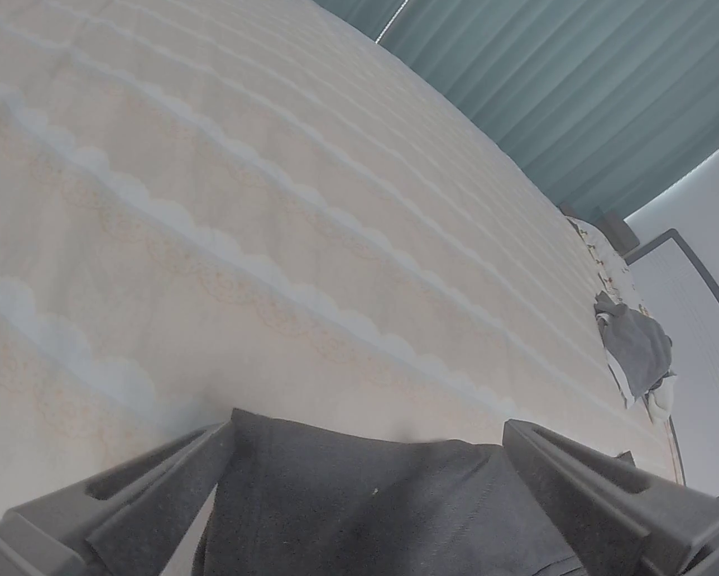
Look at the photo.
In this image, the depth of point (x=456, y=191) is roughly 376 millimeters.
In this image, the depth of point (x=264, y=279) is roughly 143 millimeters.
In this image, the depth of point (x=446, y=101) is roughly 926 millimeters.
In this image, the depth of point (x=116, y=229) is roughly 108 millimeters.
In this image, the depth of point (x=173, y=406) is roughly 93 millimeters.
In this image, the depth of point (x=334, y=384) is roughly 135 millimeters.
